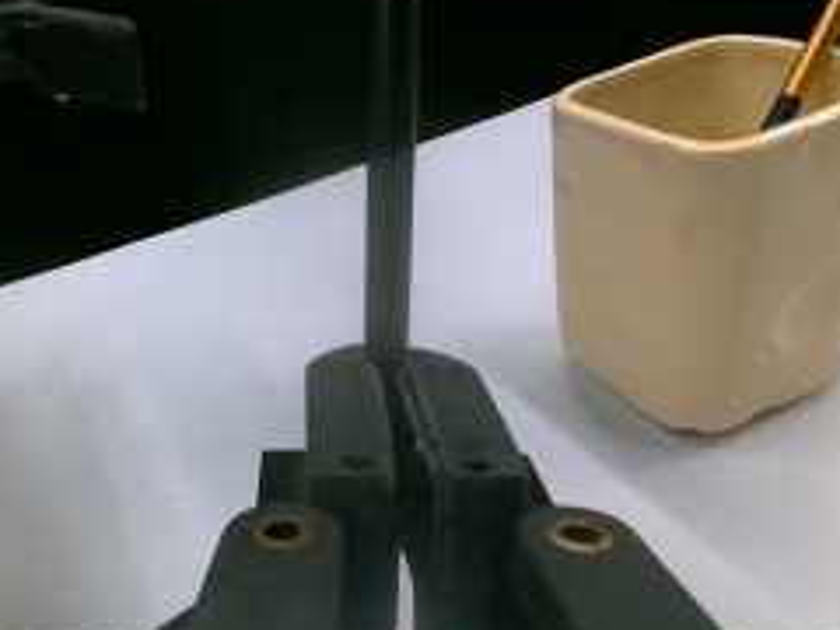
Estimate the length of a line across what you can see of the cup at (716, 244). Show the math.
Actual span ≈ 13.7 cm
Edge pixels: (690, 428), (746, 36)
Span in the image = √((746 - 690)² + (428 - 36)²) = 396 px
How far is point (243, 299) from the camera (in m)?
0.420
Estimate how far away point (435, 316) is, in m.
0.364
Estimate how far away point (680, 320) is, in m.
0.237
